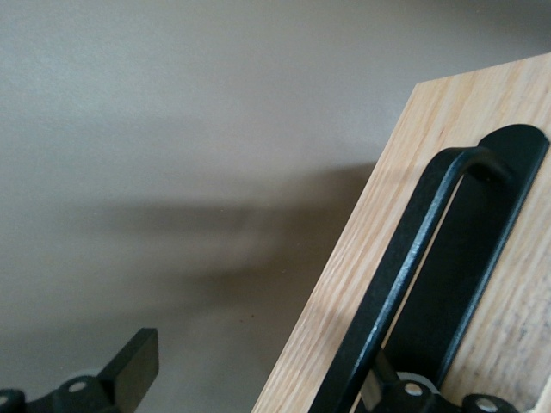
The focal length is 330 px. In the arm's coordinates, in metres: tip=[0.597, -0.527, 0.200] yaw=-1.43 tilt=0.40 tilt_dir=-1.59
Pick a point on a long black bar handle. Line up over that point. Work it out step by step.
Long black bar handle: at (413, 250)
Going straight down, the gripper lands at: (191, 224)
Error right in the picture ≈ 0.044 m
Error up in the picture ≈ 0.045 m (measured in the arm's xy plane; from this camera angle, the point appears below the landing spot)
Picture right, in the arm's axes = (cos(yaw), sin(yaw)) = (cos(-1.43), sin(-1.43)) = (0.140, -0.990)
Picture up, in the arm's axes = (-sin(yaw), cos(yaw)) = (0.990, 0.140)
Move = error right × picture right + error up × picture up = 0.044 × (0.140, -0.990) + 0.045 × (0.990, 0.140) = (0.051, -0.037) m
New position = tip + move = (0.597, -0.527) + (0.051, -0.037) = (0.648, -0.564) m
Length of the move = √(0.051² + (-0.037)²) = 0.063 m
Already lined up (within 0.02 m)? 0.063 ≥ 0.02, so no
